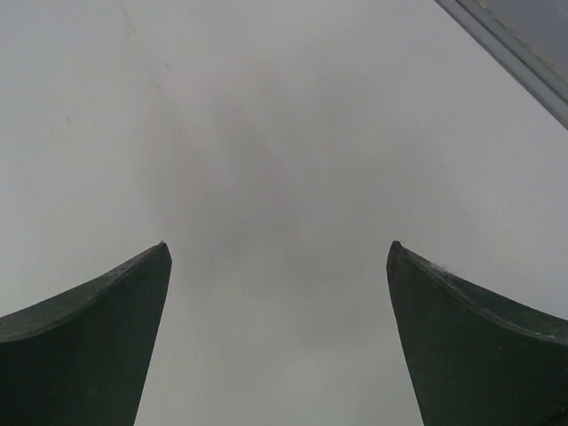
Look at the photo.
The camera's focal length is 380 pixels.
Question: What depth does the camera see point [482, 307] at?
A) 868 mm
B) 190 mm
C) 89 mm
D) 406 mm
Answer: C)

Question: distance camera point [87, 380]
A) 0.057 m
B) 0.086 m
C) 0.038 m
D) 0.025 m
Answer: B)

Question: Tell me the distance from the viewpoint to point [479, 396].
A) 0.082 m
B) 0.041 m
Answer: A)

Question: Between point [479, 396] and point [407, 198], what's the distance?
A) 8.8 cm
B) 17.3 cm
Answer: B)

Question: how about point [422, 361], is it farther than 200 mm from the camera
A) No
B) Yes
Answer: A)

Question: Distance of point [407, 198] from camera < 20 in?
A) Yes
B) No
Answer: A)

